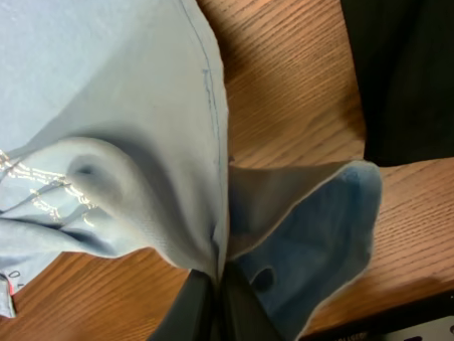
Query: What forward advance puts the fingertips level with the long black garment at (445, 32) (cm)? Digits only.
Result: 16.2
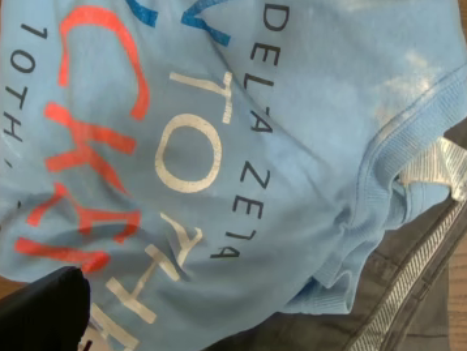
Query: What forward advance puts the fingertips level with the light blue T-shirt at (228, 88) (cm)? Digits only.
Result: 11.6
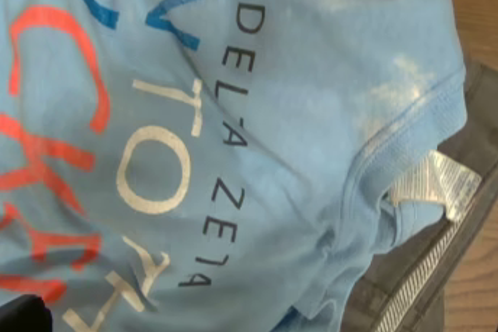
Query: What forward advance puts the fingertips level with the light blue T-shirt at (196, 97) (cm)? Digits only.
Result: 11.6
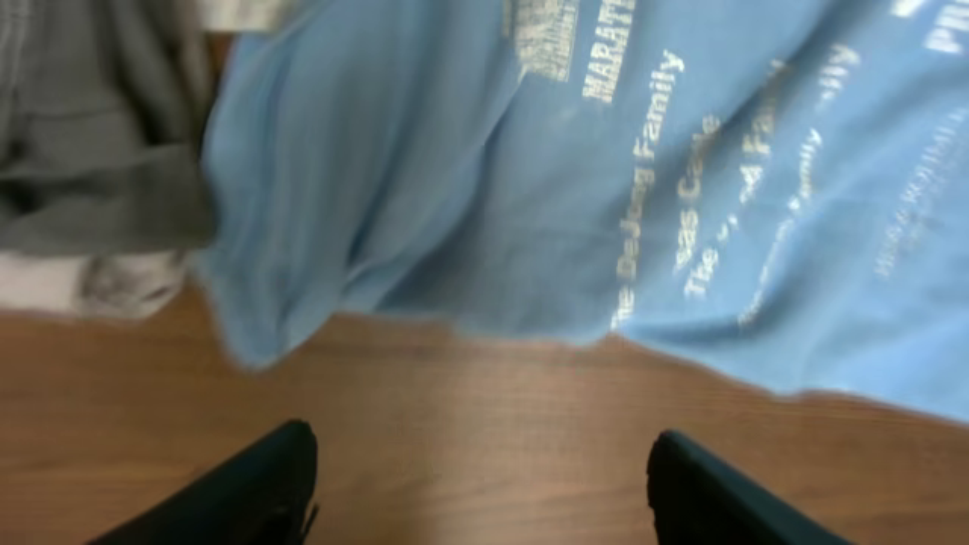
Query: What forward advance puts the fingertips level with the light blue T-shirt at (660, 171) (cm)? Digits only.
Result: 13.7
